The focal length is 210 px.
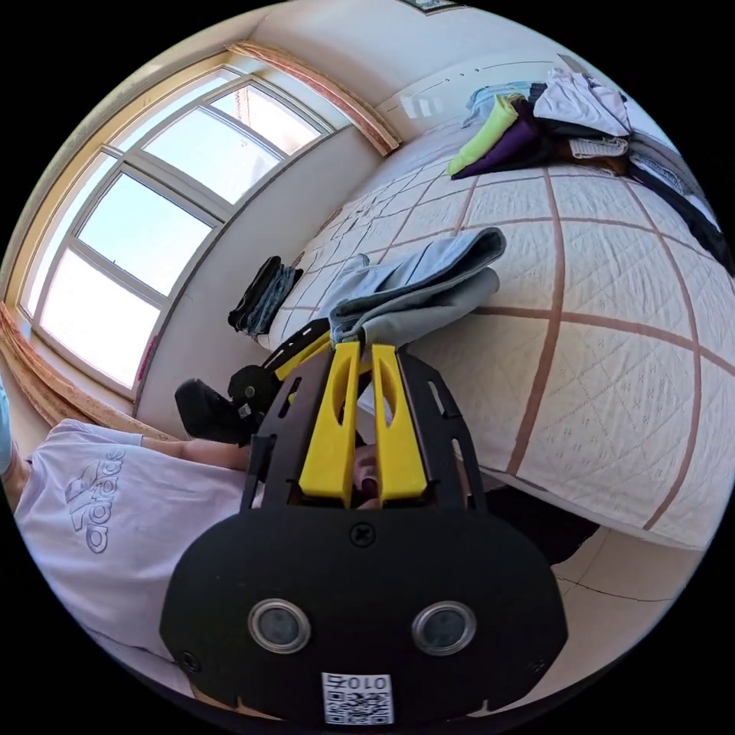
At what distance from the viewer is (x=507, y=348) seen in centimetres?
21.0

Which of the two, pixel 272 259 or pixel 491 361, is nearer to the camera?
pixel 491 361

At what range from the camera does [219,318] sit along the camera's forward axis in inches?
43.22

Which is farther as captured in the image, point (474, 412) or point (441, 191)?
point (441, 191)

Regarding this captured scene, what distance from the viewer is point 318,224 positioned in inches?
49.78

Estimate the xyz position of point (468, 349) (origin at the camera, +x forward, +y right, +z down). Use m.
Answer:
(0.246, 0.123, -0.034)

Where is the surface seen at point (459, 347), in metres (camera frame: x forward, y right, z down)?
(0.256, 0.115, -0.037)

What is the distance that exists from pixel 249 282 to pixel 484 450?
1433mm

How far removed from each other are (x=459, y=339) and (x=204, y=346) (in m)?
1.40

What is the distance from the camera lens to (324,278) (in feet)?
2.23

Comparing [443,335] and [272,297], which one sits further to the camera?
[272,297]

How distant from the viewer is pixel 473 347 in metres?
0.24

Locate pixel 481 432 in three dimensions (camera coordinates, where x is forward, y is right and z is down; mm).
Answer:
(217, 126, 62)

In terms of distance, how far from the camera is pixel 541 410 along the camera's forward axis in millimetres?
167

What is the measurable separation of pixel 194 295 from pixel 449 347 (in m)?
1.43

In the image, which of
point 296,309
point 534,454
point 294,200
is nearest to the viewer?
point 534,454

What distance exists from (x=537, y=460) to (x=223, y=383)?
4.967 ft

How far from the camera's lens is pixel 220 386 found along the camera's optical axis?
47.01 inches

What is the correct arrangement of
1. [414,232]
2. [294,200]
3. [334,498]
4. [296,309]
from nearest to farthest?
[334,498]
[414,232]
[296,309]
[294,200]

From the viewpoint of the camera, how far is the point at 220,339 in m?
1.13

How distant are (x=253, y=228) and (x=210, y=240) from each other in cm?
29.0

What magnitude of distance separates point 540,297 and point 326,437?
0.28 m

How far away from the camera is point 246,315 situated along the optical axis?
0.84m
